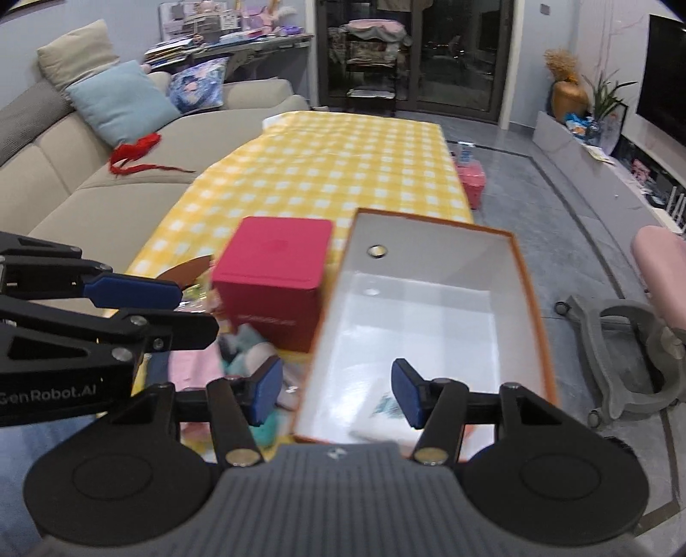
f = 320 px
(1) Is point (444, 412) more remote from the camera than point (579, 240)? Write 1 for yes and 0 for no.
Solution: 0
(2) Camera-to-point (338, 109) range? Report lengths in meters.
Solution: About 2.41 metres
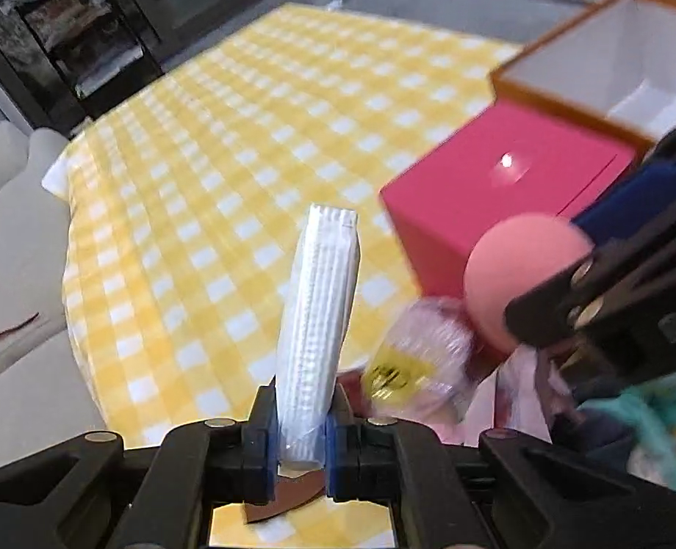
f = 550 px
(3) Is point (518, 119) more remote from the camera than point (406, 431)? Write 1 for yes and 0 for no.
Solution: 1
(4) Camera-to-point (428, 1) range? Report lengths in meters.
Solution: About 1.81 metres
